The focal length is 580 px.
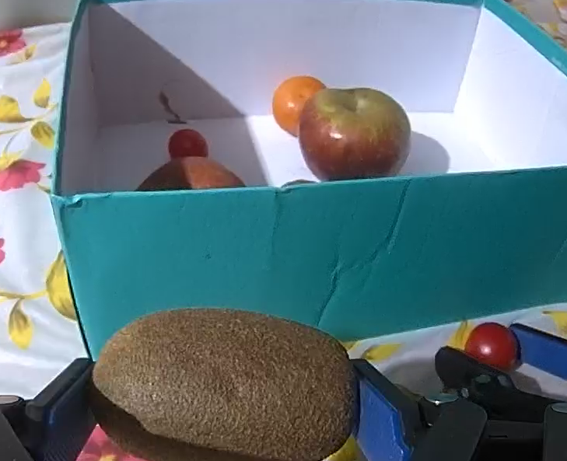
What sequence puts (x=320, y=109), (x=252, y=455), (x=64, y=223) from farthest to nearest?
(x=320, y=109)
(x=64, y=223)
(x=252, y=455)

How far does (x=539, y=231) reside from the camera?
25.5 centimetres

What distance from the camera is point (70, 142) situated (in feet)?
0.814

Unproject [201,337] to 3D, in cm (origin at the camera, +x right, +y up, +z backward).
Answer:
(-1.8, -2.3, -12.4)

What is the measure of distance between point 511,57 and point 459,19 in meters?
0.052

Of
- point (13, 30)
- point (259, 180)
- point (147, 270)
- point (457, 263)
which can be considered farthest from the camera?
point (13, 30)

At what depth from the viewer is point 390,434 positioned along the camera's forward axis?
104mm

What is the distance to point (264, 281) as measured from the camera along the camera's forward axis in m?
0.233

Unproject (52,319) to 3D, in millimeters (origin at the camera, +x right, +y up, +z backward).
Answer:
(-118, -46, -279)

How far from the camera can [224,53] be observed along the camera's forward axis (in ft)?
1.262

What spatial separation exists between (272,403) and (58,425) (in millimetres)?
43

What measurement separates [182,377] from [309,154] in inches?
9.54

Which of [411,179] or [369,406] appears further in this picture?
[411,179]

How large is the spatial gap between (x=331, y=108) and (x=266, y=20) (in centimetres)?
8.7

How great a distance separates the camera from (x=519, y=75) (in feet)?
1.217

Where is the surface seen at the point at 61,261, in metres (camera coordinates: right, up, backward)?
(-0.124, -0.018, -0.309)

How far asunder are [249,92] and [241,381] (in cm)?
32.2

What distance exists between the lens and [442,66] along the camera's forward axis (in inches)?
16.87

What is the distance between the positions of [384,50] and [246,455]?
0.353 metres

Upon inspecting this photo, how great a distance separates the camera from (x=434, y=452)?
3.25 inches

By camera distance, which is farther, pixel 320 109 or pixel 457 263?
pixel 320 109

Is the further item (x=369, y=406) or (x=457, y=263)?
(x=457, y=263)

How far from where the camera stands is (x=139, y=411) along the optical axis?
0.114 metres
